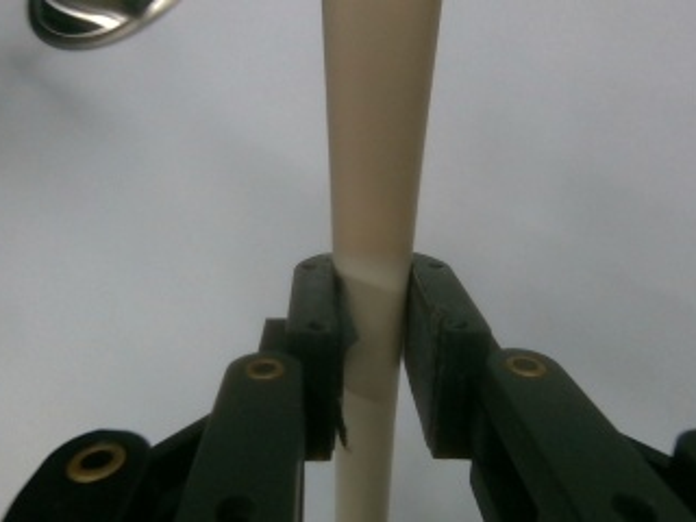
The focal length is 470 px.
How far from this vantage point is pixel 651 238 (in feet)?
0.62

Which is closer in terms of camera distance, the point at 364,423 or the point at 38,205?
the point at 364,423

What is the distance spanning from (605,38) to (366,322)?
0.21 metres

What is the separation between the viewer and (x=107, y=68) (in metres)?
0.29

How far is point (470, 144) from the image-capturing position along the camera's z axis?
0.22m

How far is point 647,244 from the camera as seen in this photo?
18.8cm

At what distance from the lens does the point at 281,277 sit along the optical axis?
21.8 centimetres

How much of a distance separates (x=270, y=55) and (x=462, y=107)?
114mm

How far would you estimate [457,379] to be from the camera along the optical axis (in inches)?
2.95

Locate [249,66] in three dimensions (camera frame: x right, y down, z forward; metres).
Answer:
(-0.057, -0.112, 0.268)

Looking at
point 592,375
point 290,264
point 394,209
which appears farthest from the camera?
point 290,264

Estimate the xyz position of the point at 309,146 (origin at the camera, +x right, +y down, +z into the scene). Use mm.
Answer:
(-20, -58, 240)

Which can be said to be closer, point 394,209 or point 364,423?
point 394,209

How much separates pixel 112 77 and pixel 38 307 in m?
0.15

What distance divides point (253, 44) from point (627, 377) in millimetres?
250

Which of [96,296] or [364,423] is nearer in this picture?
[364,423]

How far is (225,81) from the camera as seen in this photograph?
267mm

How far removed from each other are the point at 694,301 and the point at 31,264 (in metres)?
0.31

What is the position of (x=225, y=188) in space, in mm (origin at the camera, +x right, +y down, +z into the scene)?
(-64, -38, 242)

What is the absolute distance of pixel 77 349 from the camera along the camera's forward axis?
0.23 meters

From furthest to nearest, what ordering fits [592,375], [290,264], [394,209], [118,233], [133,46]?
[133,46], [118,233], [290,264], [592,375], [394,209]

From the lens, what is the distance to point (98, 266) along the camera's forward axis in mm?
241

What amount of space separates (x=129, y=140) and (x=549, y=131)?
22.3 centimetres
